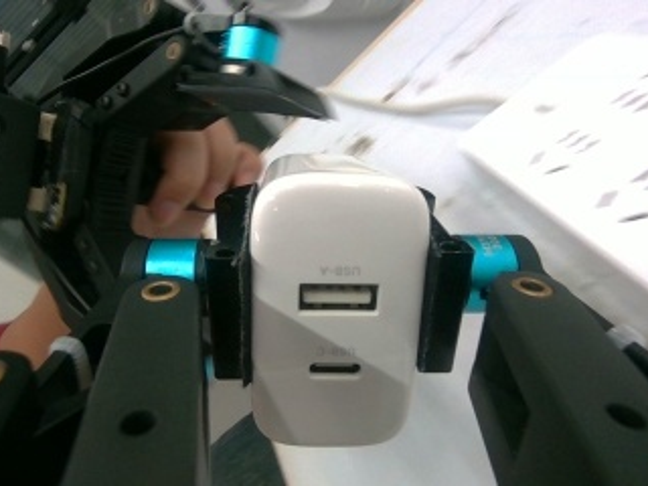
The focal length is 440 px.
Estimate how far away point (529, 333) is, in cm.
6.4
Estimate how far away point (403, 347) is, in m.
0.09
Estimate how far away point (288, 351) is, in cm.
8.8
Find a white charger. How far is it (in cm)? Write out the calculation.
Location: (341, 223)
Edge pixels: (252, 299), (422, 299)
Span in the image = 422 − 252 = 170 px
Physical span ≈ 3.3 cm
Distance = focal length × physical span ÷ span in the image = 440 × 3.3 ÷ 170 = 8.5 cm
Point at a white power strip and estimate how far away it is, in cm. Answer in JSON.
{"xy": [596, 142], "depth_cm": 17.7}
